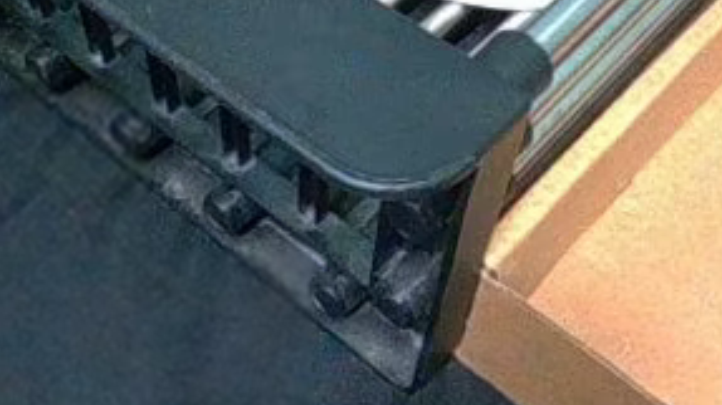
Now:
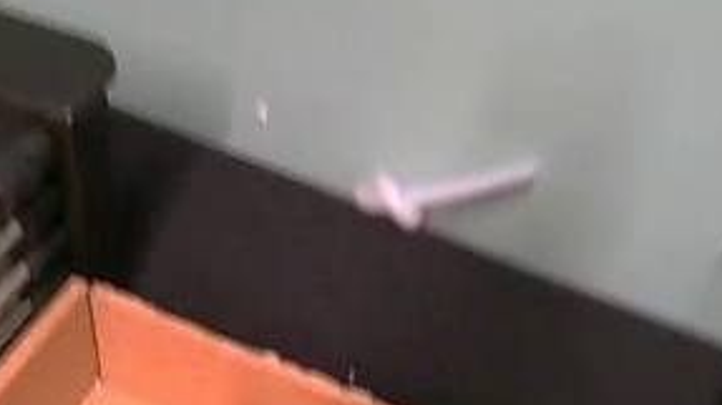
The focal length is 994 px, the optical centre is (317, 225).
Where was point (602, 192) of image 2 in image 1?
out of view
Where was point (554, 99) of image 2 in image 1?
out of view
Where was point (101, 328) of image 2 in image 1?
out of view
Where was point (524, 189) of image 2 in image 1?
out of view
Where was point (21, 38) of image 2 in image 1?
out of view
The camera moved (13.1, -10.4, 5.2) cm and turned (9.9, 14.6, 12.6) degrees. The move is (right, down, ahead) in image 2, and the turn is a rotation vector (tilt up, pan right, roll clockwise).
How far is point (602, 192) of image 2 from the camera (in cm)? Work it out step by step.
Match in image 1: out of view, so can't triangulate
Depth by eye ≈ 31.3 cm
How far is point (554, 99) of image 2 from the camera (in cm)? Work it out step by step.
Match in image 1: out of view, so can't triangulate
Depth by eye ≈ 30.0 cm
